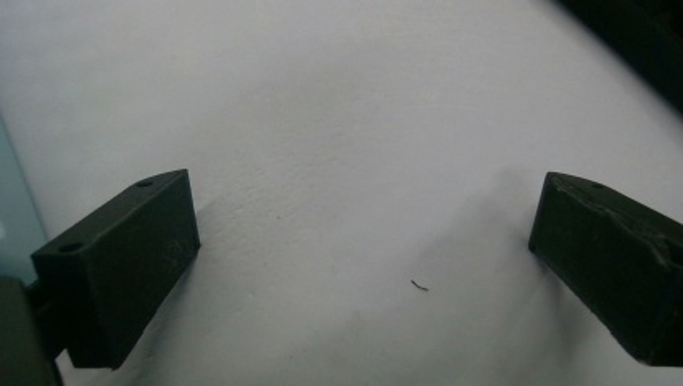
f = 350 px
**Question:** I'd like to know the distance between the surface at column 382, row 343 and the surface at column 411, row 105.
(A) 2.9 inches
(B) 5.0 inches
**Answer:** (A)

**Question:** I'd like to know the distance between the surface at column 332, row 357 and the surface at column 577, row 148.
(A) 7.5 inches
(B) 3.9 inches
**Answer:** (B)

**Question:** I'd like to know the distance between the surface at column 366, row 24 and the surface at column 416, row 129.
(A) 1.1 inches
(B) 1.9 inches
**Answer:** (B)

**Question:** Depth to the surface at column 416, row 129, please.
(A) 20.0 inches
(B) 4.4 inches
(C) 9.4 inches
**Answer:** (B)

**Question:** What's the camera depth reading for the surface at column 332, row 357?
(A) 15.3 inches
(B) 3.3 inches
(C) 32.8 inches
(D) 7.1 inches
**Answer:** (B)

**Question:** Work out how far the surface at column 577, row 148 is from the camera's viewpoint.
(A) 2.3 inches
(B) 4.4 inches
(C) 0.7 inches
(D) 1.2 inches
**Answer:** (B)

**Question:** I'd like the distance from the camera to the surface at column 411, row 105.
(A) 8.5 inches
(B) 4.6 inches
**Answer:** (B)

